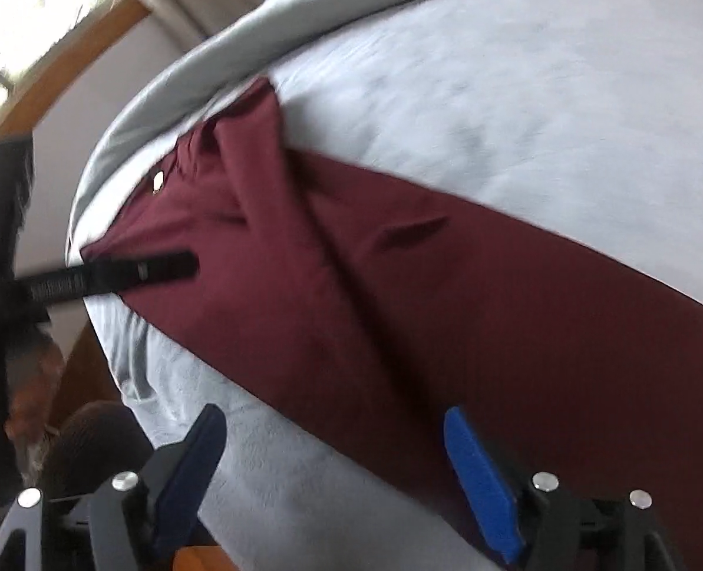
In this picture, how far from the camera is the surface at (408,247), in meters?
Looking through the camera, the surface at (408,247) is about 0.214 m away.
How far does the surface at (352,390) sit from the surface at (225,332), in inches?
The 3D distance between the surface at (225,332) and the surface at (352,390) comes to 4.3 in.
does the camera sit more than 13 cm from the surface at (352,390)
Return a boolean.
True
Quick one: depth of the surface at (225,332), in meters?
The depth of the surface at (225,332) is 0.244 m.
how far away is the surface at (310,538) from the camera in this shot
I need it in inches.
Looking through the camera, the surface at (310,538) is about 6.3 in away.
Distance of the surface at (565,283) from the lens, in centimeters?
Looking through the camera, the surface at (565,283) is about 16.3 cm away.
